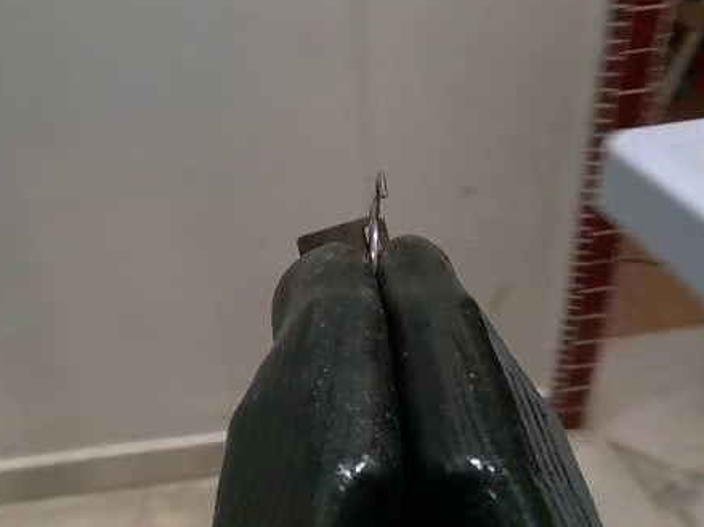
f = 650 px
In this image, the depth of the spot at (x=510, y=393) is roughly 6.5 cm.
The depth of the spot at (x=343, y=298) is 7.3 cm.
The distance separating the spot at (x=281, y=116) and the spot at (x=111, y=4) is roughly 23.5 cm.
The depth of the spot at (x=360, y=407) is 6.0 cm.
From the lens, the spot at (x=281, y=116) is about 79.1 cm away.
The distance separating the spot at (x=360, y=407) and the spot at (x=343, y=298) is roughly 1.6 cm.
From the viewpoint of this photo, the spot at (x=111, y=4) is 72.5 cm away.
